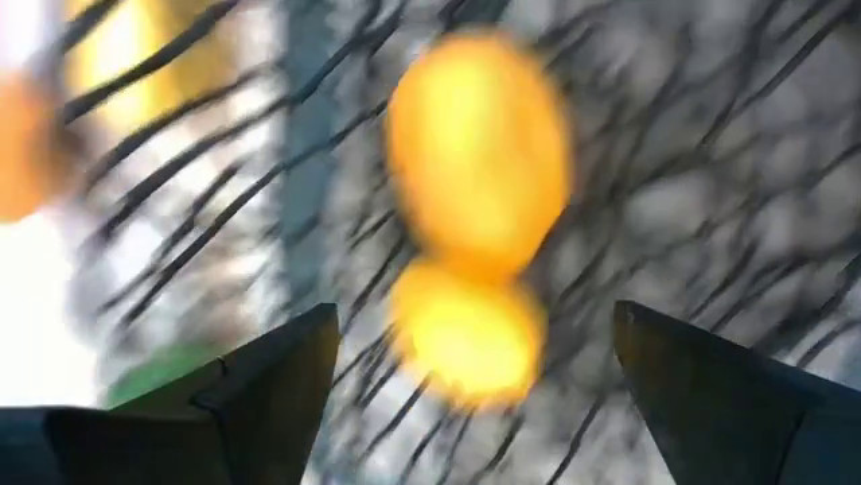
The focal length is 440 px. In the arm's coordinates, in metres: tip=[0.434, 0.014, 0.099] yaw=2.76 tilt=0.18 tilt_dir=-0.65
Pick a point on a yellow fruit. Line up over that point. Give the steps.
Yellow fruit: pixel (467, 321)
Where the gripper would land: (488, 259)
Gap right in the picture ~ -0.006 m
Gap up in the picture ~ -0.024 m
Picture right, in the arm's axes = (cos(yaw), sin(yaw)) = (cos(2.76), sin(2.76)) = (-0.928, 0.372)
Picture up, in the arm's axes = (-sin(yaw), cos(yaw)) = (-0.372, -0.928)
Move = gap right * picture right + gap up * picture up = -0.006 * (-0.928, 0.372) + (-0.024) * (-0.372, -0.928) = (0.014, 0.020) m
New position = tip + move = (0.434, 0.014) + (0.014, 0.020) = (0.448, 0.034) m
Length of the move = sqrt(0.014**2 + 0.020**2) = 0.024 m
Lined up before the move (within 0.02 m)? 0.024 >= 0.02, so no
